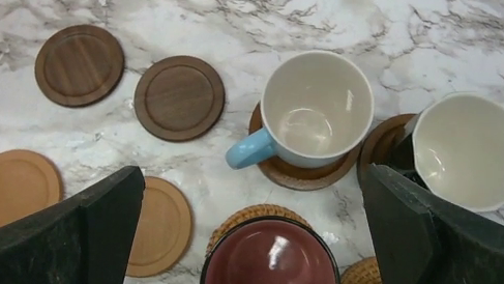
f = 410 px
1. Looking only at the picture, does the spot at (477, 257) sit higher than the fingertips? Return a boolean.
False.
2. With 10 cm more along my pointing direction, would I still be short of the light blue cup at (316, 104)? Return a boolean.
True
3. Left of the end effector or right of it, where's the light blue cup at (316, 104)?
Pretty sure it's right.
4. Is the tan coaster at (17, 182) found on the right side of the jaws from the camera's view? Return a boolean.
False
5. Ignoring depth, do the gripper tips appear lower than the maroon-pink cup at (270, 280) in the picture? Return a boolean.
False.
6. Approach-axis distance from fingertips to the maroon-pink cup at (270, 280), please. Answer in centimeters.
3.9 cm in the pointing direction.
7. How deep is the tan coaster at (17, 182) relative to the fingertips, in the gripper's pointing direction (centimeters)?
12.0 cm or so.
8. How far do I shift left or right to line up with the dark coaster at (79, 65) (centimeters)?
Something like 18.5 cm left.
